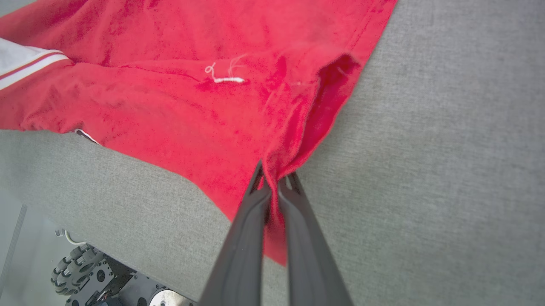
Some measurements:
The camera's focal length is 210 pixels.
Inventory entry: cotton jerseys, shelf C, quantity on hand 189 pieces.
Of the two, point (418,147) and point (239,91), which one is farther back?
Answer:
point (239,91)
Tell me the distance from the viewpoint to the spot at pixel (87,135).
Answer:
21.2 cm
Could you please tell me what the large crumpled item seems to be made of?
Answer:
It seems to be made of fabric.
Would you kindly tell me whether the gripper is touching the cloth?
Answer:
Yes, the gripper's jaws appear to be holding a fold of the cloth.
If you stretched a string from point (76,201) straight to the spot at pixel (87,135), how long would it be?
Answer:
7.1 cm
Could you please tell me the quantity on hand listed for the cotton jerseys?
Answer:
The listed quantity on hand is 189 pieces.
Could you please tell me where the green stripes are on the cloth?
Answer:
The stripes on the cloth are white rather than green, and they are near the left edge of the photo.
